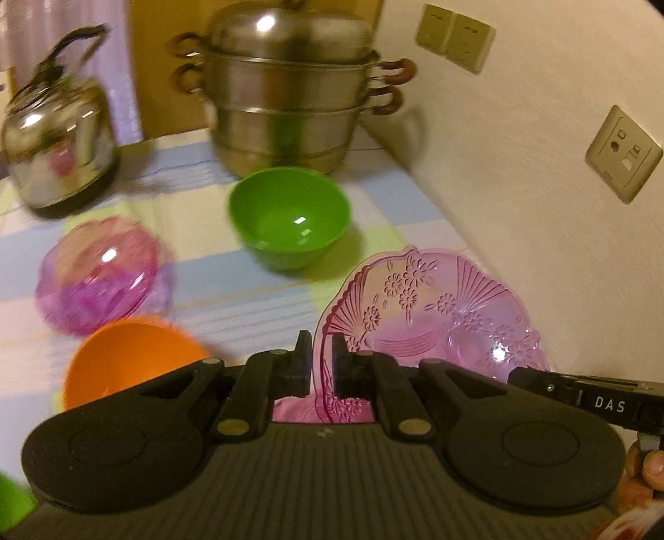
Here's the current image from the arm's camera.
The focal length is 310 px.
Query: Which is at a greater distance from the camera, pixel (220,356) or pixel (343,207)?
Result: Pixel (343,207)
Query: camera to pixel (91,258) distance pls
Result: ~32.6 centimetres
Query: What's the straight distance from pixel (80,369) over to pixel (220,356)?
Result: ~15.0 centimetres
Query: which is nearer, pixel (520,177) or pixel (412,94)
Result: Pixel (520,177)
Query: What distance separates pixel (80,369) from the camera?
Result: ~19.9 centimetres
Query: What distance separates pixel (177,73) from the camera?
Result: ~39.3 centimetres
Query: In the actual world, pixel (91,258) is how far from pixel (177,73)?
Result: ~31.7 centimetres
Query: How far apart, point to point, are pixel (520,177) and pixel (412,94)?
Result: ~27.4 centimetres
